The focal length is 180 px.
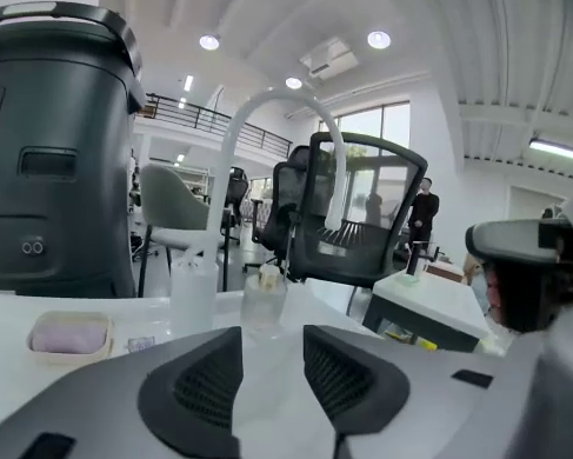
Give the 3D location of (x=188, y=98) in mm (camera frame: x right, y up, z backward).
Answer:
(-3041, 4296, -4558)

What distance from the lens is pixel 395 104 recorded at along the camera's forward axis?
3.924 meters

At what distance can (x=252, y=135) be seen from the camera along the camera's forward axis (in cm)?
572.4

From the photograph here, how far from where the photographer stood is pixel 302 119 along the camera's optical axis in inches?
246.47

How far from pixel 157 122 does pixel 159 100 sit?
894mm

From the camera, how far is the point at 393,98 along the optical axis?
3721 mm

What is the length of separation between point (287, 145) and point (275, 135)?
25.48 inches

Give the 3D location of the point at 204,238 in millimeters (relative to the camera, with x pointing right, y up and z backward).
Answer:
(-85, -9, -173)

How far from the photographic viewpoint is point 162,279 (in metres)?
1.144

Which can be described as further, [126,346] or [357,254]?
[357,254]

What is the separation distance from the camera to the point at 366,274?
72.6 centimetres

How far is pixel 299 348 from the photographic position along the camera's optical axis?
22.2cm

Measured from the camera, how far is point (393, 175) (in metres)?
0.627

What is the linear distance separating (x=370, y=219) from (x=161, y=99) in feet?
20.517

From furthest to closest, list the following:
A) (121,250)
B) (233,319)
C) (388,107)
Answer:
(388,107) > (121,250) > (233,319)

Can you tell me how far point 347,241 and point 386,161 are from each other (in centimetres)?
35.1

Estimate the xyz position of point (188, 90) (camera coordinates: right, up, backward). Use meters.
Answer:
(-2.977, 4.484, -4.378)

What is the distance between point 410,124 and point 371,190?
4.550 metres

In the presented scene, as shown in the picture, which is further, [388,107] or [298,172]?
[388,107]

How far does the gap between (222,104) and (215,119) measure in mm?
721

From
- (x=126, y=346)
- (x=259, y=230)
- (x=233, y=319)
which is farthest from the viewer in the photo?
(x=259, y=230)

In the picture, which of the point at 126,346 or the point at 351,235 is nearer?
the point at 126,346

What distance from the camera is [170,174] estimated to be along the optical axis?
1.961 feet
